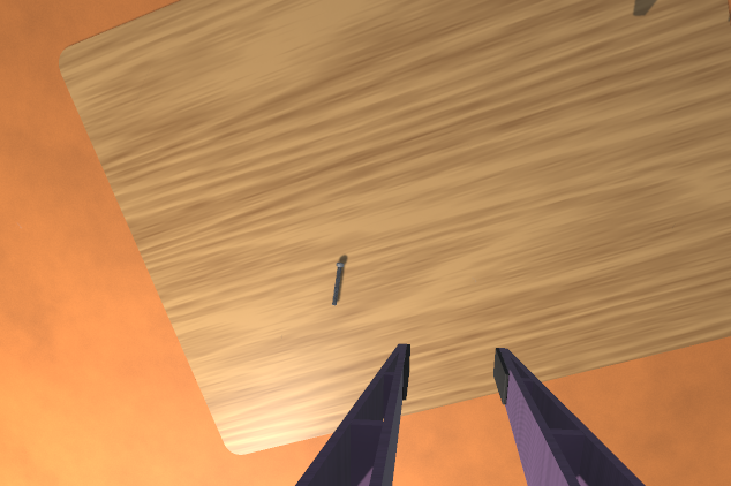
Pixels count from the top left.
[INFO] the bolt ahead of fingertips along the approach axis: 10.7 cm
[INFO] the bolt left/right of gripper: left
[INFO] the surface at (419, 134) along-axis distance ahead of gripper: 11.2 cm
